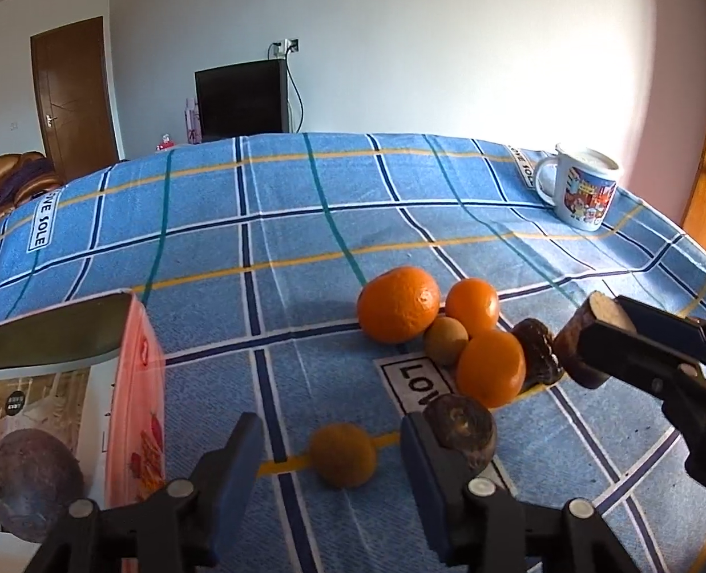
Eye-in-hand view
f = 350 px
How far off is the point at (570,117) from whoever took this picture? Tell me briefly. -> Approximately 873 mm.
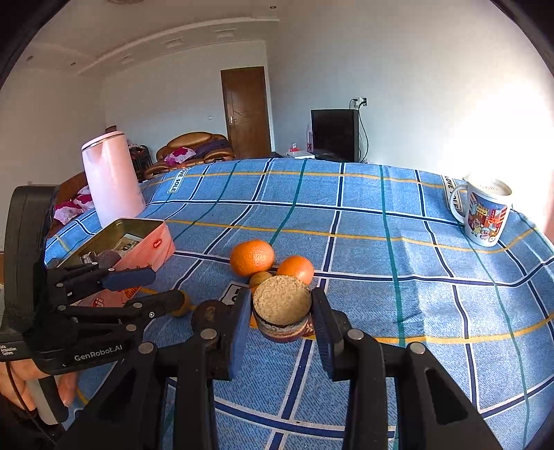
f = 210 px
How far off is the point at (99,229) from whoever took this picture? Tell me briefly. -> Approximately 392 mm.
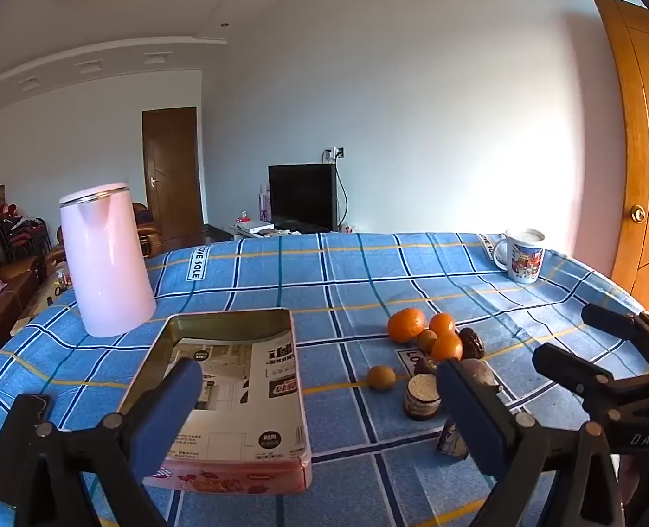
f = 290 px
How far off is the point at (304,225) from whoever took this picture? Tell me briefly. -> Approximately 2030 mm.
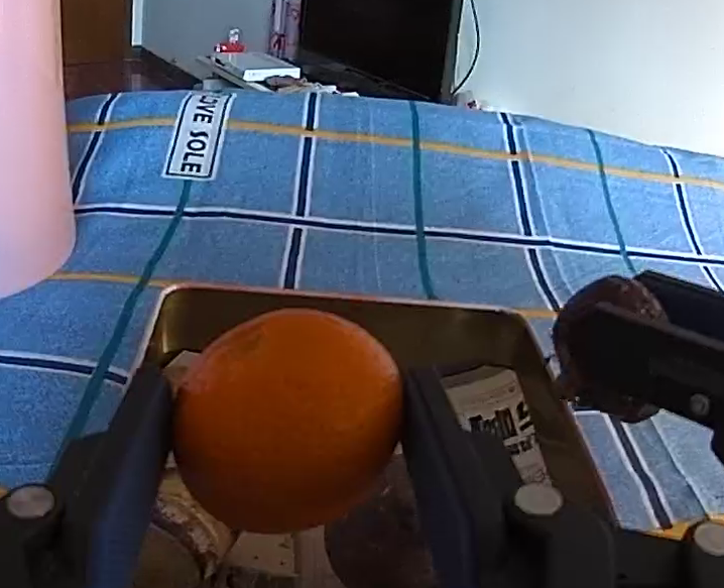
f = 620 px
How far off is the point at (537,263) from whoever took this picture? Tell me briefly. -> Approximately 394 mm.
